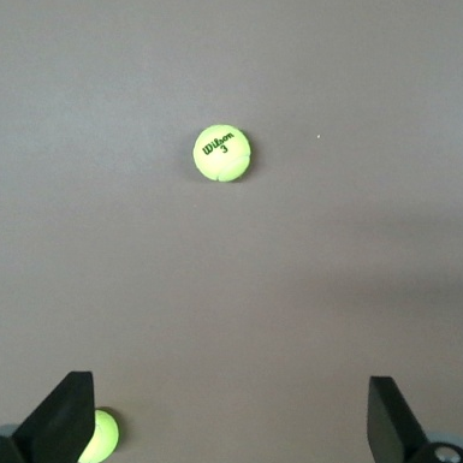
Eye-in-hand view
Please report the distance between the lens and the tennis ball at (221,149). 54.5cm
how wide would u say the tennis ball at (221,149) is 6.7cm
